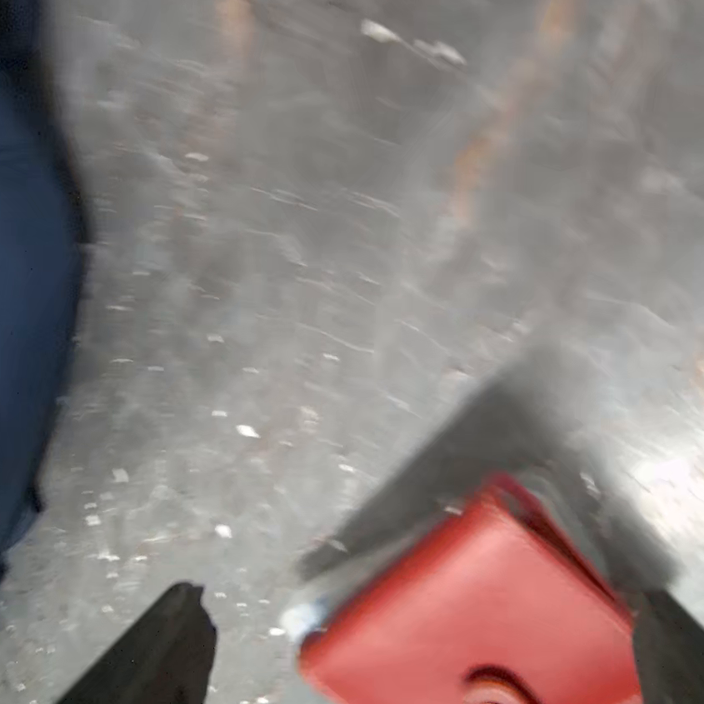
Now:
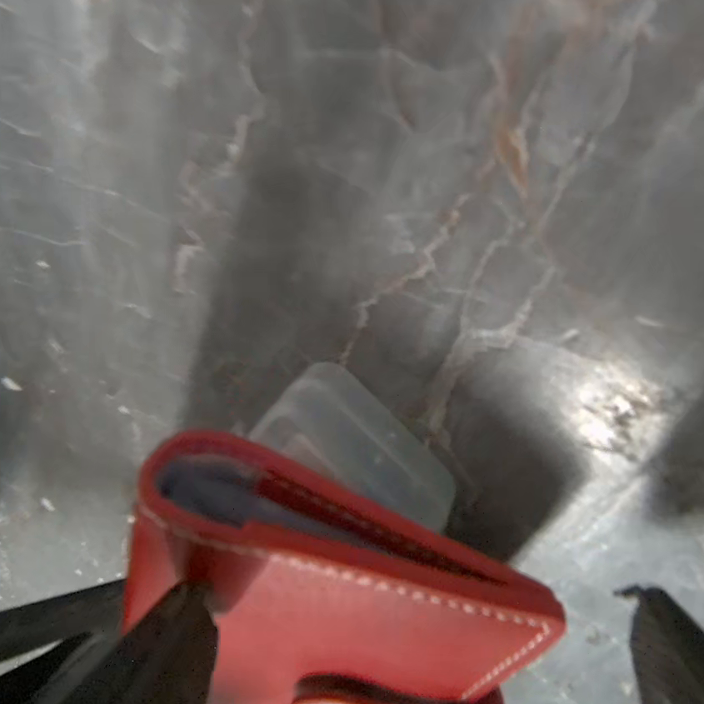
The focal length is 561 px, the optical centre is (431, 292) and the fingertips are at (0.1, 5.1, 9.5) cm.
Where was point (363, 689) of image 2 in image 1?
[519, 687]
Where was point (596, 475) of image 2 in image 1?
out of view
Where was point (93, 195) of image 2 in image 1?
[400, 326]
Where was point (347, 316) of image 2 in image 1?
[562, 438]
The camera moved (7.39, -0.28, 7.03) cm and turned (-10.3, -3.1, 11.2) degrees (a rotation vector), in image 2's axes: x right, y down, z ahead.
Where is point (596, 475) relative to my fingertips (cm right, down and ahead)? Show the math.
Same point in image 1: out of view, so can't triangulate
Depth by eye ≈ 10.7 cm
Right of the camera ≈ 3.2 cm
Down from the camera ≈ 3.3 cm
From the fingertips = (right, down, depth) - fingertips = (3.2, 3.3, 10.7) - (0.1, 5.1, 9.5) = (3.1, -1.8, 1.2) cm
Between the fingers? no
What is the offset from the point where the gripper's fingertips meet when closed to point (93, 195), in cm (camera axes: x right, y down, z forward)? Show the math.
Same point in image 1: (400, 326)
Lens distortion: small
With the camera's turn undone = (400, 326) rotated by (10.3, 3.1, -11.2) degrees = (428, 228)
Disparity in x = 428 - 93 = 335 px
Pixels from centre = 428 - 431 = -3 px
Depth = (focal length * move right - pixels from centre * move ahead) / disparity = (561 * 7.39 - (-3) * 7.03) / 335 = (4145.79 - (-21.09)) / 335 = 4166.88 / 335 = 12.4 cm
Right of the camera = (x - centre x) * depth / focal length = (93 - 431) * 12.4 / 561 = -7.5 cm
Down from the camera = (y - centre y) * depth / focal length = (195 - 292) * 12.4 / 561 = -2.1 cm
From the fingertips = (right, down, depth) - fingertips = (-7.5, -2.1, 12.4) - (0.1, 5.1, 9.5) = (-7.6, -7.2, 2.9) cm
Between the fingers? no
